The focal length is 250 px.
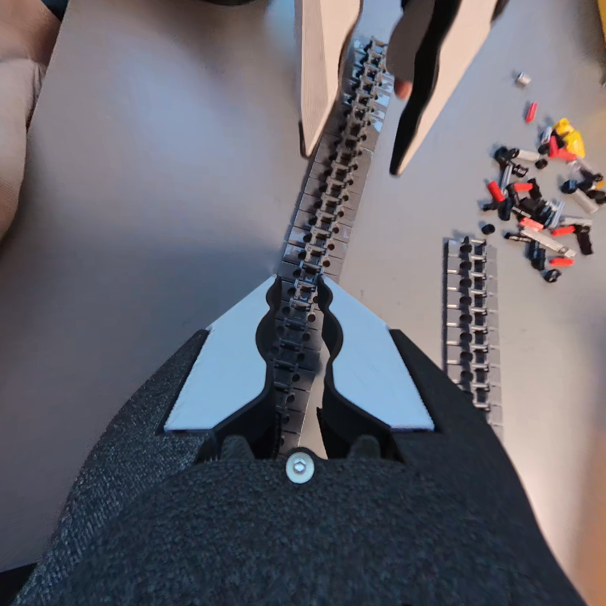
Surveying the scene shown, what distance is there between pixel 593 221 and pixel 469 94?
0.139 metres

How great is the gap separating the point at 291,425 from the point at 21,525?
0.138 m

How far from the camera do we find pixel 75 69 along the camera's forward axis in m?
0.161

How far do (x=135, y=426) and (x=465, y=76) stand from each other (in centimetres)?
30.5

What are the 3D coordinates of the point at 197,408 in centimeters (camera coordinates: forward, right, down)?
(6.7, -2.8, 2.8)

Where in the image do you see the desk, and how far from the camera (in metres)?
[147, 196], 0.156 metres

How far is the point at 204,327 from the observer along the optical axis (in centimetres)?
15.0

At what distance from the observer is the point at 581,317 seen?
0.186 metres

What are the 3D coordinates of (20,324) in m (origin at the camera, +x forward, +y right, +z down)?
(0.137, -0.152, 0.012)

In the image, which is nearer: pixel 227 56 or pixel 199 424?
pixel 199 424

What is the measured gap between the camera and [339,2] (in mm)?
91

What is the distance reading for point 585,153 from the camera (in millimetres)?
207

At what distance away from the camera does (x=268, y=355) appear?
0.496ft

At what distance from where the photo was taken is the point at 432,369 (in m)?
0.079

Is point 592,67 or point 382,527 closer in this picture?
point 382,527

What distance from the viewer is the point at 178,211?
15.7cm

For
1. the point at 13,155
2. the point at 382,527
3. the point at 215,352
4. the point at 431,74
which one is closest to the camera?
the point at 382,527

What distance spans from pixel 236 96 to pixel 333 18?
105 millimetres
